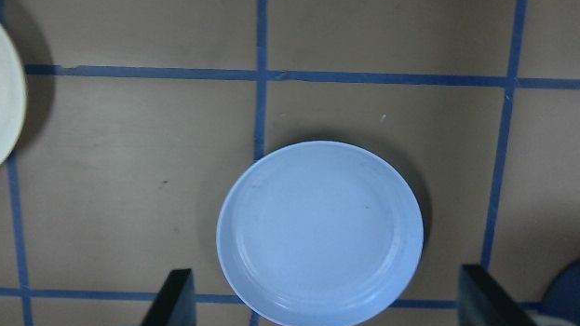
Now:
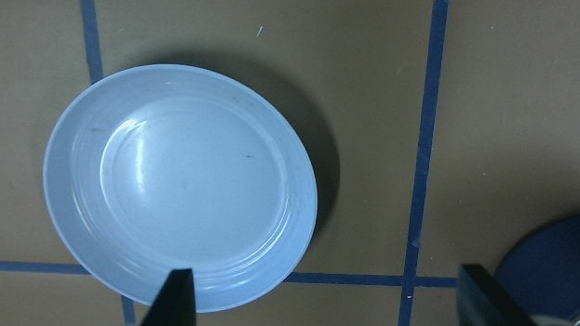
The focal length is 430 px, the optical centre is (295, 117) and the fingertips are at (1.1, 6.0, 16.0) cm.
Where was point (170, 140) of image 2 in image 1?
[310, 195]
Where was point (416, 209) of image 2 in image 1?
[486, 247]
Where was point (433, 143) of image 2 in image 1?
[500, 198]
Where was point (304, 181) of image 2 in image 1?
[410, 226]
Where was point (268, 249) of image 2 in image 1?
[376, 280]
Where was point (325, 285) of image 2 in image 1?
[415, 310]
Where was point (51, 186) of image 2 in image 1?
[221, 230]
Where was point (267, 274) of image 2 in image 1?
[374, 301]
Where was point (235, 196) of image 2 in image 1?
[353, 238]
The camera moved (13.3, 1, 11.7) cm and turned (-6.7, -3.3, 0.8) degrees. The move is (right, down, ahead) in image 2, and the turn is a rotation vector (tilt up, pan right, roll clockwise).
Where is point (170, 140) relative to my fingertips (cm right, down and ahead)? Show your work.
In image 1: (310, 195)
Lens distortion: small
Without the rotation = (310, 195) rotated by (6.7, 3.3, -0.8) degrees = (335, 144)
Parallax in x = 335 − 170 = 165 px
Pixels from centre = 335 − 295 = 40 px
Depth = (focal length × move right − pixels from centre × move ahead) / parallax = (430 × 13.3 − 40 × 11.7) / 165 = (5719 − 468) / 165 = 5251 / 165 = 31.8 cm
Right of the camera = (x − centre x) × depth / focal length = (170 − 295) × 31.8 / 430 = -9.2 cm
Down from the camera = (y − centre y) × depth / focal length = (140 − 117) × 31.8 / 430 = 1.7 cm
Offset = (right, down, depth) − fingertips = (-9.2, 1.7, 31.8) − (1.1, 6.0, 16.0) = (-10.3, -4.3, 15.8) cm
Between the fingers? no
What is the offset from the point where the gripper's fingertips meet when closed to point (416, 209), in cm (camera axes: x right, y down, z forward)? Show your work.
In image 1: (486, 247)
Lens distortion: small
Without the rotation = (486, 247) rotated by (6.7, 3.3, -0.8) degrees = (512, 194)
Parallax in x = 512 − 416 = 96 px
Pixels from centre = 512 − 295 = 217 px
Depth = (focal length × move right − pixels from centre × move ahead) / parallax = (430 × 13.3 − 217 × 11.7) / 96 = (5719 − 2538.9) / 96 = 3180.1 / 96 = 33.1 cm
Right of the camera = (x − centre x) × depth / focal length = (416 − 295) × 33.1 / 430 = 9.3 cm
Down from the camera = (y − centre y) × depth / focal length = (209 − 117) × 33.1 / 430 = 7.1 cm
Offset = (right, down, depth) − fingertips = (9.3, 7.1, 33.1) − (1.1, 6.0, 16.0) = (8.2, 1.1, 17.1) cm
Between the fingers? no
